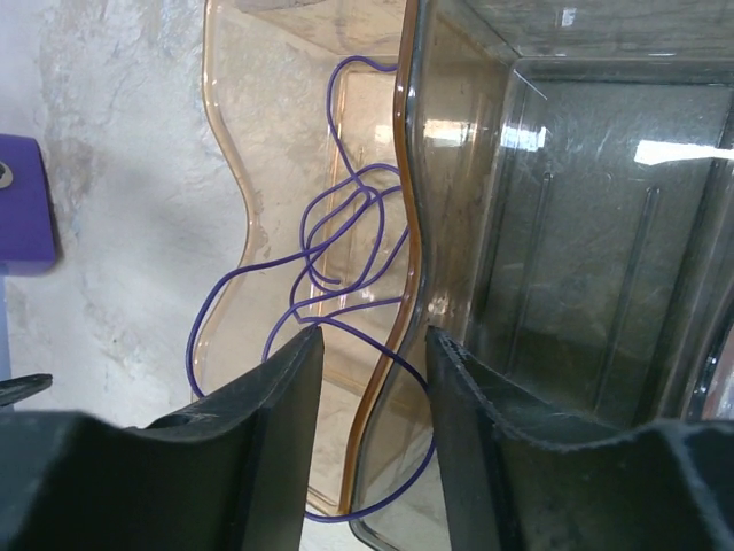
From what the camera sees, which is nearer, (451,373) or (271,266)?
(451,373)

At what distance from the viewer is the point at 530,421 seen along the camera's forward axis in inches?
2.79

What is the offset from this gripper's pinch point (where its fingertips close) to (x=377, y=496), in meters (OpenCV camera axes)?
(0.002, 0.055, 0.004)

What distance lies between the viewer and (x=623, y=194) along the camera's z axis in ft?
0.47

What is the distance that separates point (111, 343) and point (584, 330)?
336mm

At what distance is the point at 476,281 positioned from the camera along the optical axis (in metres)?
0.17

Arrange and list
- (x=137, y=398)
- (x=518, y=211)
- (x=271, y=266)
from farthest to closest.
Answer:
1. (x=137, y=398)
2. (x=271, y=266)
3. (x=518, y=211)

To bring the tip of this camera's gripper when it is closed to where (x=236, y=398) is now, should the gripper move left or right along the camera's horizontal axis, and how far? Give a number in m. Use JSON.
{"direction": "left", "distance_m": 0.025}

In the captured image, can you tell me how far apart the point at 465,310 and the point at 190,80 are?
0.655ft

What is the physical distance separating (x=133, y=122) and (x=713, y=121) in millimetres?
304

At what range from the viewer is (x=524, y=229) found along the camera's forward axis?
0.16 metres

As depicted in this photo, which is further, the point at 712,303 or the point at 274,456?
the point at 712,303

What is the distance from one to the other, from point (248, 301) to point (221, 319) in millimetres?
27

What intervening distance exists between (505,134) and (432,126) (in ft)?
0.15

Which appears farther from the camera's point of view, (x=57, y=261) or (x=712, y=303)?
(x=57, y=261)

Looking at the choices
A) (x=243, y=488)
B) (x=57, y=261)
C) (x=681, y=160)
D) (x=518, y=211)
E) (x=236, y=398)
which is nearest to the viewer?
(x=243, y=488)

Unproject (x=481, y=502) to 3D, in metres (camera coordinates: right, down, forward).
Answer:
(0.016, 0.033, 0.067)

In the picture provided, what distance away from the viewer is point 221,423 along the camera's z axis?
7.1cm

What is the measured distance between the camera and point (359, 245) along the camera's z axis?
0.668 ft

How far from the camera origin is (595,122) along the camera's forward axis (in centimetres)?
14.4

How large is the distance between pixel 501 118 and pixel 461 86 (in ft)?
0.11

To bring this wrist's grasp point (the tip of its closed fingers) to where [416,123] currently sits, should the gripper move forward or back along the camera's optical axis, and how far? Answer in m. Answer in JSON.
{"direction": "back", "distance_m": 0.030}

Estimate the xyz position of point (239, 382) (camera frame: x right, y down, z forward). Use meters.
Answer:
(-0.029, 0.021, 0.095)

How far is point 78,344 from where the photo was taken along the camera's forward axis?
1.236 feet

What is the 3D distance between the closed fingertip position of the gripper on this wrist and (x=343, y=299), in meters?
0.07

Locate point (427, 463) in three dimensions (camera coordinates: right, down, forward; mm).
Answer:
(20, 69, 172)

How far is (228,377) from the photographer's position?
0.27 m
